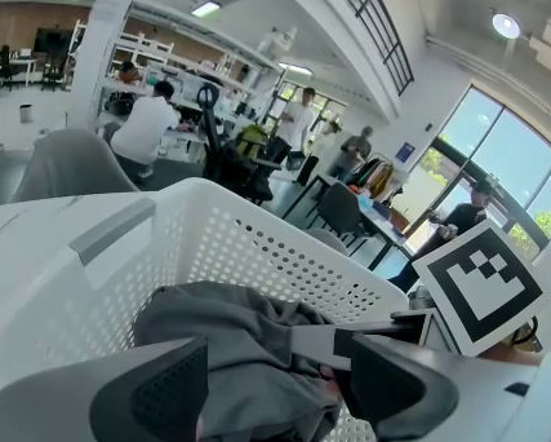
Operator: Who's farther from the camera here, point (x=327, y=265) or point (x=345, y=62)?
Robot: point (x=345, y=62)
Operator: ok so point (x=281, y=202) and point (x=303, y=169), which one is further away from the camera in this shot
Robot: point (x=303, y=169)
Operator: i need the depth for point (x=120, y=219)
[cm] Number only.
Robot: 13.6
Operator: If I'm looking through this camera, how far away is point (x=170, y=272)? [cm] Number only.
Robot: 25.5
Operator: Say the depth of point (x=266, y=264). [cm] Number only.
Robot: 27.9
Operator: Determine the distance from point (x=327, y=265) to point (x=170, y=272). [cm] Number only.
Robot: 22.5
